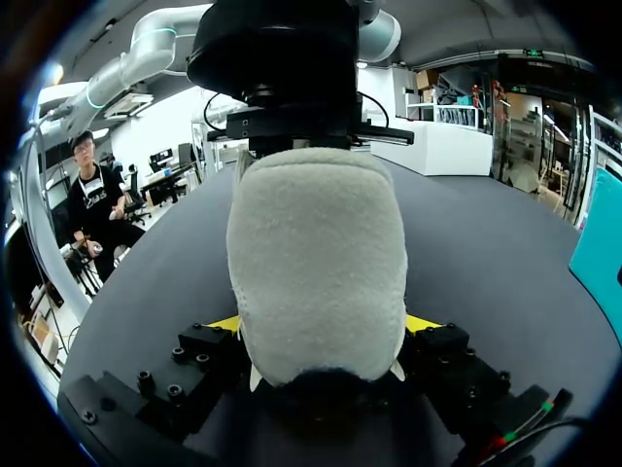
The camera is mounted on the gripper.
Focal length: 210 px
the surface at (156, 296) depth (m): 0.167
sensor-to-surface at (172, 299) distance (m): 0.165
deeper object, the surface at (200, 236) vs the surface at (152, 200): surface at (152, 200)
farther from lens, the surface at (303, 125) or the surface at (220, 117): surface at (220, 117)
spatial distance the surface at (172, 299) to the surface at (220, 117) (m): 1.913
